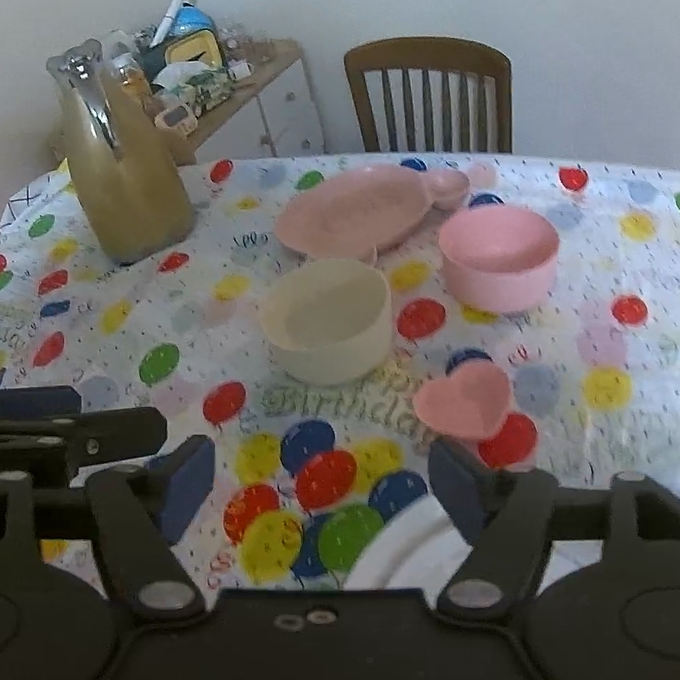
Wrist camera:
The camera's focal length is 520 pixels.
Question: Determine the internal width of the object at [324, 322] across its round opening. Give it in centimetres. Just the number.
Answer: 10.4

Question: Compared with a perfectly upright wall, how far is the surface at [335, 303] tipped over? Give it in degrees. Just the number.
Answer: 48

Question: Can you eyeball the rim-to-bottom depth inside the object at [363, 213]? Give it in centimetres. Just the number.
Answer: 2.2

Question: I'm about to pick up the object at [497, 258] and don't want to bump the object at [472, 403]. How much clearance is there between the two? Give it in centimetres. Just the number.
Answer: 6.4

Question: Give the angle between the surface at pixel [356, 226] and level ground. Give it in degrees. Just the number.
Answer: 2

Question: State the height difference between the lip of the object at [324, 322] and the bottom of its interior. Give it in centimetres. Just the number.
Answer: 4.0

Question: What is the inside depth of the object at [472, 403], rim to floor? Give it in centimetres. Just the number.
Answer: 1.7

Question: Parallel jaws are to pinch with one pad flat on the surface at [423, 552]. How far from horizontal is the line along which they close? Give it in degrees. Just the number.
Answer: 62

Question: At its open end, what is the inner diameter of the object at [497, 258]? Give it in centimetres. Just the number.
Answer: 10.5

